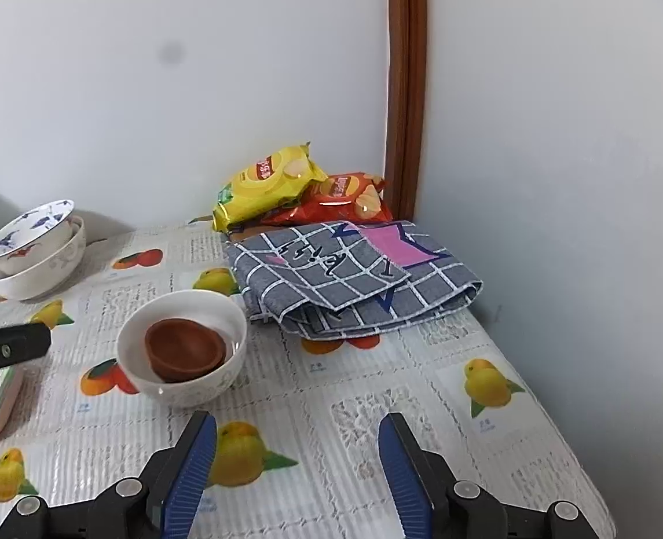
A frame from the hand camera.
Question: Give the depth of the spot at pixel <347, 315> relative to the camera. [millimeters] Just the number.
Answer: 368

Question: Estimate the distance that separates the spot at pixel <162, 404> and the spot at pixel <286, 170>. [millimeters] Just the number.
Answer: 357

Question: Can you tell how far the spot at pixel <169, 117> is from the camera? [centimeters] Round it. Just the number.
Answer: 52

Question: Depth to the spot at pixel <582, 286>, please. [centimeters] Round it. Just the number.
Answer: 36

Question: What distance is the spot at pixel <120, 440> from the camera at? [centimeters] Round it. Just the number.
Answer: 25

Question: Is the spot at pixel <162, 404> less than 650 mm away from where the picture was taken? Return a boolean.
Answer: true

